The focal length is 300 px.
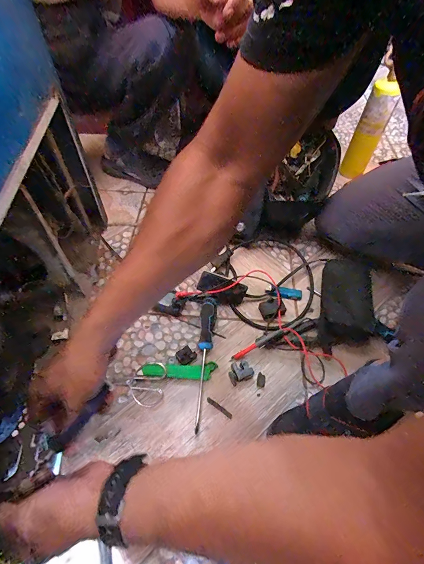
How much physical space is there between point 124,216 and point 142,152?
20.6 cm

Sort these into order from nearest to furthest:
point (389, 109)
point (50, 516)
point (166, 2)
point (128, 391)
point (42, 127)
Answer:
point (50, 516)
point (42, 127)
point (128, 391)
point (166, 2)
point (389, 109)

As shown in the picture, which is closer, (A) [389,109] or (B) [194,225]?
(B) [194,225]

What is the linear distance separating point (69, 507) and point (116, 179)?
790 millimetres

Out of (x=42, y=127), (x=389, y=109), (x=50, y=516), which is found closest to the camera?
(x=50, y=516)

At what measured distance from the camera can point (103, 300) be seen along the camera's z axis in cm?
31.5

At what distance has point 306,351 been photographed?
56.9 cm

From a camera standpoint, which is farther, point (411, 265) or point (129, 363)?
point (411, 265)

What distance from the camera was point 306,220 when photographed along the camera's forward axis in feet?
2.439

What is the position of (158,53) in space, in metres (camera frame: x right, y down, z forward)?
(-0.117, -0.502, 0.655)

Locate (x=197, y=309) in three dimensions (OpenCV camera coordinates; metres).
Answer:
(-0.032, 0.060, 0.637)

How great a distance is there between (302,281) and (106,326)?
48.4cm

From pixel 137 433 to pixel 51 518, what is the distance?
23.1 cm

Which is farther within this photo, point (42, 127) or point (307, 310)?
point (307, 310)

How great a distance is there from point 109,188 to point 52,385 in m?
0.671

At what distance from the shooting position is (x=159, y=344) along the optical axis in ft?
1.957

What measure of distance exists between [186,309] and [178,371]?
0.134 metres

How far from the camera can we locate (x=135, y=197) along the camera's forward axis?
0.859 metres

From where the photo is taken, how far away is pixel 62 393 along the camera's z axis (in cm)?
31.9

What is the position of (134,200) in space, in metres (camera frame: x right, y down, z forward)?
(-0.223, -0.233, 0.854)

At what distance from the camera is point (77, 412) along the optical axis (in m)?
0.321

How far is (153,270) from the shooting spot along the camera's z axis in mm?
325

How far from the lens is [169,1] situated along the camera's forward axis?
1.996ft
